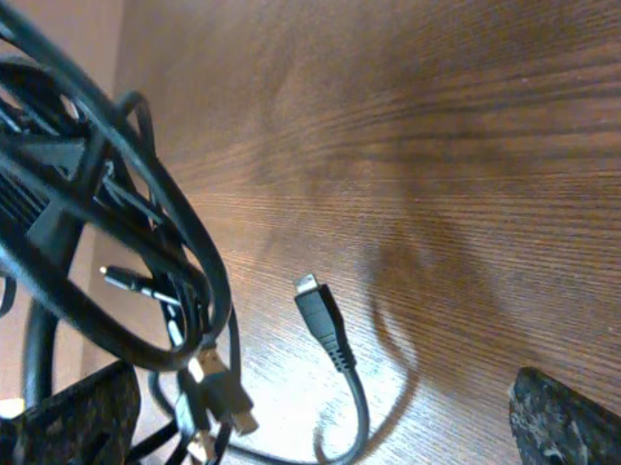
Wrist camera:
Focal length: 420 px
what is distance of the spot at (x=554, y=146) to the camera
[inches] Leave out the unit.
5.6
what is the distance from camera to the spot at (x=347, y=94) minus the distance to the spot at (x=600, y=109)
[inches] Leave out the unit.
4.3
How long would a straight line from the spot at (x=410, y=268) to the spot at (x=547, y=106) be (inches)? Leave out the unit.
3.4
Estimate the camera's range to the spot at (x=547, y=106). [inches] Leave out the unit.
5.8
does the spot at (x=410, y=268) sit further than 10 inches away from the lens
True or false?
False
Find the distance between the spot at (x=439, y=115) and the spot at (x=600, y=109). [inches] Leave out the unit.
2.6
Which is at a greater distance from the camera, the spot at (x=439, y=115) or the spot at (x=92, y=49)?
spot at (x=92, y=49)
